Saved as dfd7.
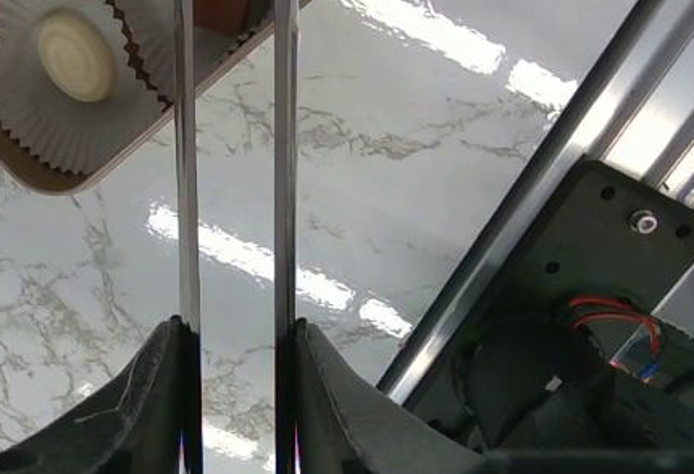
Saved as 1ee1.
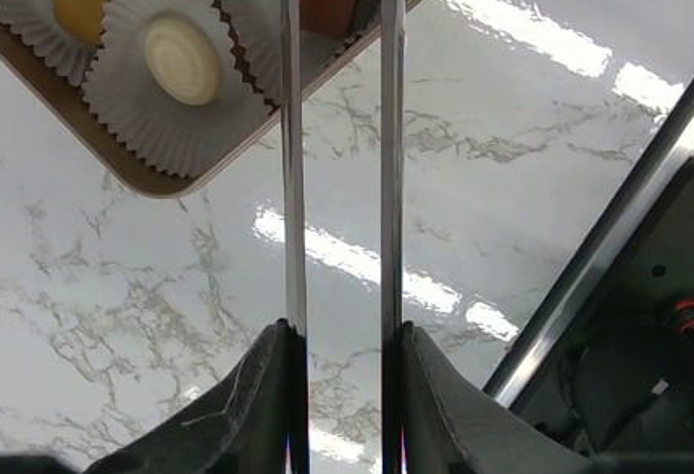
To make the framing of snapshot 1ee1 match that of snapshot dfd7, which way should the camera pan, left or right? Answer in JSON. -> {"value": "right"}
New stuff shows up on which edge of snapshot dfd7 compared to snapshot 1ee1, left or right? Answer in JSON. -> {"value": "right"}
